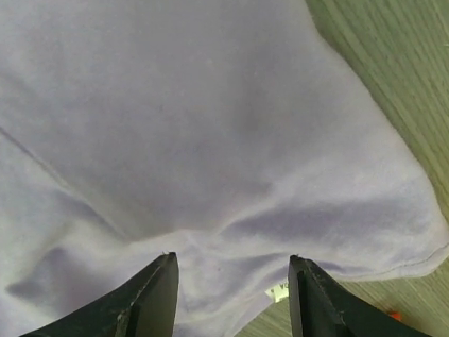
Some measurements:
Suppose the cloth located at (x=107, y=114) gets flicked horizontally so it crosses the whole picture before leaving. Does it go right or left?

Right.

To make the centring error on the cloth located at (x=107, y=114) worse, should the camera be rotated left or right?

Right.

